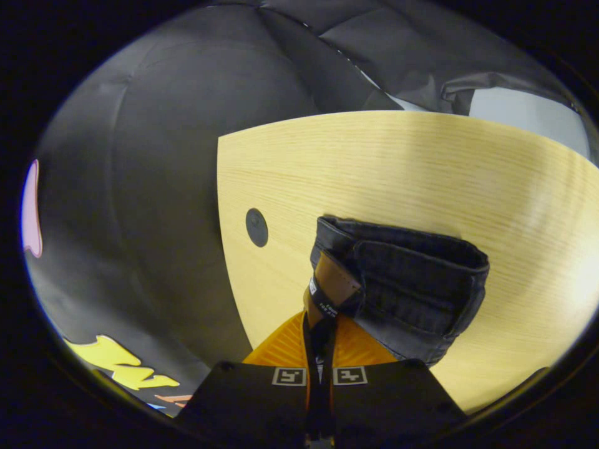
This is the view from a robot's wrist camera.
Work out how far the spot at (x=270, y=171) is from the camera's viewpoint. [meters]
0.229 m.
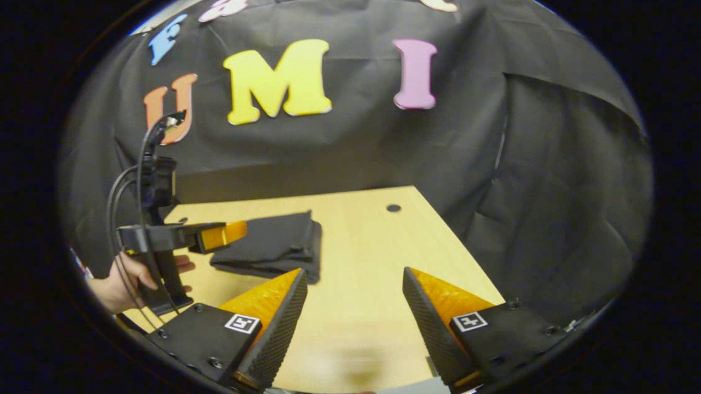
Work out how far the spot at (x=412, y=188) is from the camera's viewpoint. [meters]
0.809 m.
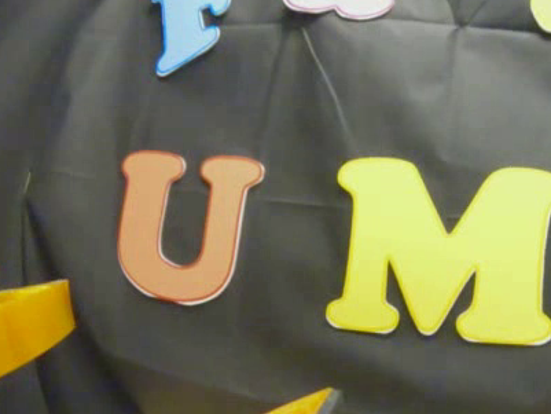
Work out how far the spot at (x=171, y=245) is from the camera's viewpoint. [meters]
0.800 m.
